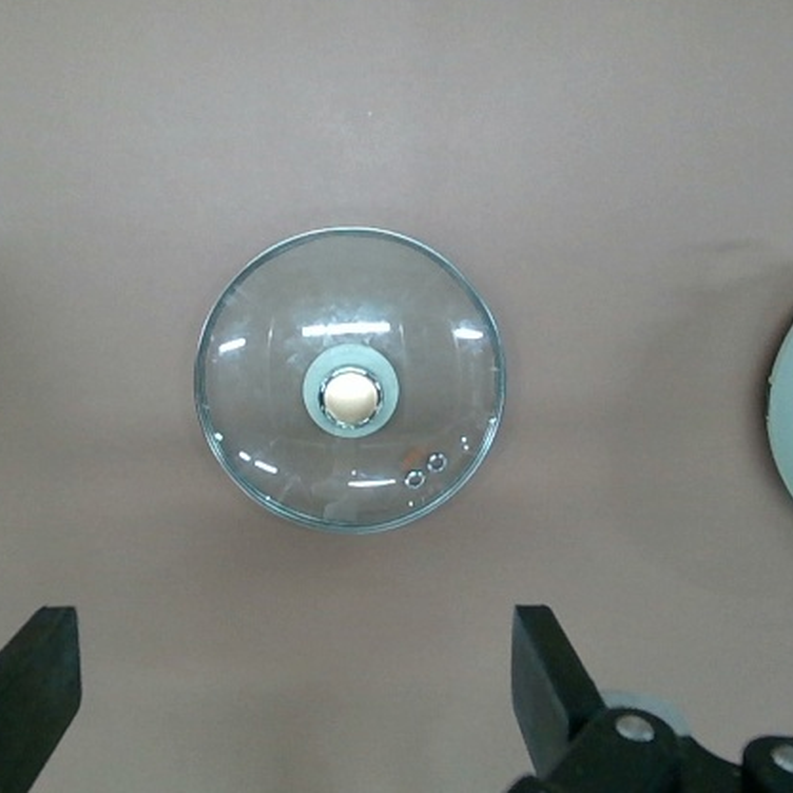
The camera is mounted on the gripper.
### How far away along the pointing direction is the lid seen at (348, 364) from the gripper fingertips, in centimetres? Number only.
37.2

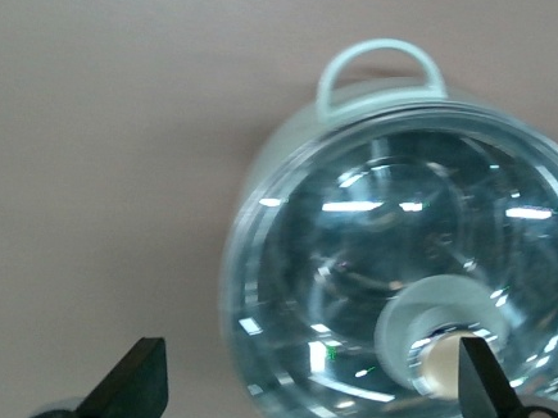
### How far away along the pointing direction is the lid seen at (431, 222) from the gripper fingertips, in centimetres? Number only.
23.7

